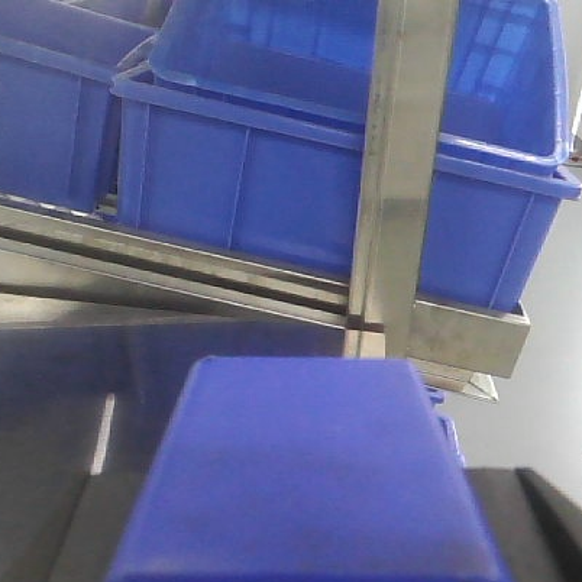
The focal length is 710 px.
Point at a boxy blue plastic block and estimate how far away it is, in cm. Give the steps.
Pixel: (307, 550)
Opposite edges: (128, 526), (485, 526)
Size in pixels = 485 - 128 = 357 px
True size ≈ 3.8 cm
Distance = focal length * true size / size in pixels = 710 * 3.8 / 357 = 7.6 cm
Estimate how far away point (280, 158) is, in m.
0.720
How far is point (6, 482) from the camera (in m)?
0.462
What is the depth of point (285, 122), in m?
0.696
